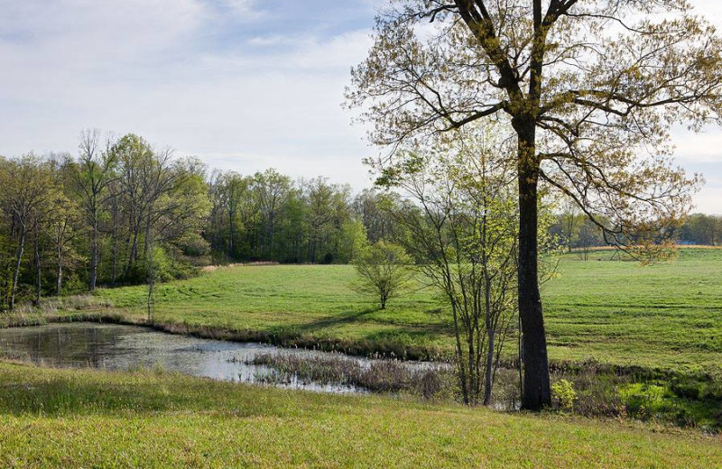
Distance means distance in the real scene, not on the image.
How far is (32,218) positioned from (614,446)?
49.7 m

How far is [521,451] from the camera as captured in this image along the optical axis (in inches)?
298

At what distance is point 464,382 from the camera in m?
16.3

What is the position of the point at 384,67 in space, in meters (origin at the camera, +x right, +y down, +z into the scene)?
(0.64, -4.50, 13.95)

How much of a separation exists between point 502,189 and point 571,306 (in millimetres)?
20317

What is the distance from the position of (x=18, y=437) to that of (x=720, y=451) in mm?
10794

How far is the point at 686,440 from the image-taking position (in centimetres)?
1032

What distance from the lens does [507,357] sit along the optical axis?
22719 mm

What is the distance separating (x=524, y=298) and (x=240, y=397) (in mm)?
7362

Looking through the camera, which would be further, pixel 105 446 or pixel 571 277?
pixel 571 277

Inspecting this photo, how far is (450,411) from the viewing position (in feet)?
37.3

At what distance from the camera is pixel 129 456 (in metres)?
6.03

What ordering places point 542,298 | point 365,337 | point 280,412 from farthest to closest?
point 542,298, point 365,337, point 280,412

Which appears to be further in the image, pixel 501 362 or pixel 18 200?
pixel 18 200

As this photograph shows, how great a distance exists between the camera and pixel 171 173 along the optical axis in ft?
195

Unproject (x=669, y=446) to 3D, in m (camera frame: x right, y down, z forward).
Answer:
(5.32, 3.67, 8.96)

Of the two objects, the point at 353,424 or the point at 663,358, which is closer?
the point at 353,424

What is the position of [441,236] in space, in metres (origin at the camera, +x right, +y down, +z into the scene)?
(2.72, 0.08, 17.47)

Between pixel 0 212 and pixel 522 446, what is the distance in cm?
4628

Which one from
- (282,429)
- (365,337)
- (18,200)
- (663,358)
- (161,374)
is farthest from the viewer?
(18,200)

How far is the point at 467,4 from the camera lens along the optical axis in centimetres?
1324

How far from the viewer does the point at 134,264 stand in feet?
184

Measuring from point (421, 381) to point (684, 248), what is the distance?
6692 centimetres
